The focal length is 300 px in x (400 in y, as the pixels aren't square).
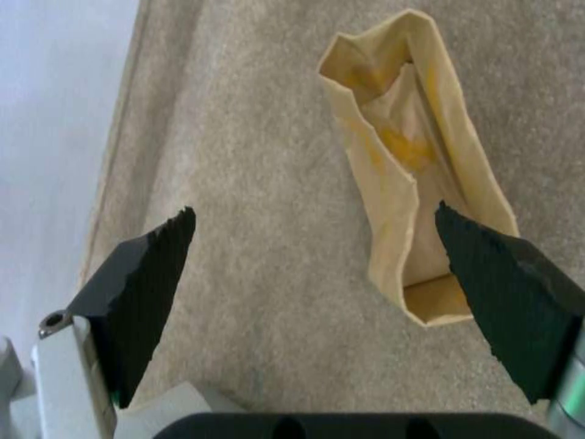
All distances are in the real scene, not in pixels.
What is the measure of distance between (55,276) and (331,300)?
522 mm

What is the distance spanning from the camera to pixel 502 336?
0.302 feet

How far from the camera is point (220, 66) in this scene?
1.372 feet

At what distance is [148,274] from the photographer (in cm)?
9.1

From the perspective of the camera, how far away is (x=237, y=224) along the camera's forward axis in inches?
15.06

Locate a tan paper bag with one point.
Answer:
(402,164)

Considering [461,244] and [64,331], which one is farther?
[461,244]

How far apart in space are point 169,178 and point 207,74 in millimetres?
135

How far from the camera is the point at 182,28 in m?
0.47

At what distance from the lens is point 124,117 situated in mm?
541

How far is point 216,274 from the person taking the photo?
15.65 inches

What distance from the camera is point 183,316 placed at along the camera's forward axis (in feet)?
1.41

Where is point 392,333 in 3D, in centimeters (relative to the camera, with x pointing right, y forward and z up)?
(9.1, 27.2, -7.8)

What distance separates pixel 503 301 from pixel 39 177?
0.62 m

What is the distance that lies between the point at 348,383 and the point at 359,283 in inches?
2.93

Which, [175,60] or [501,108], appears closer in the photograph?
[501,108]

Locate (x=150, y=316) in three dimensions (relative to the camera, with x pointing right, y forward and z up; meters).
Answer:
(-0.044, 0.091, -0.022)

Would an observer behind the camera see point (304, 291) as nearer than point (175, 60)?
Yes
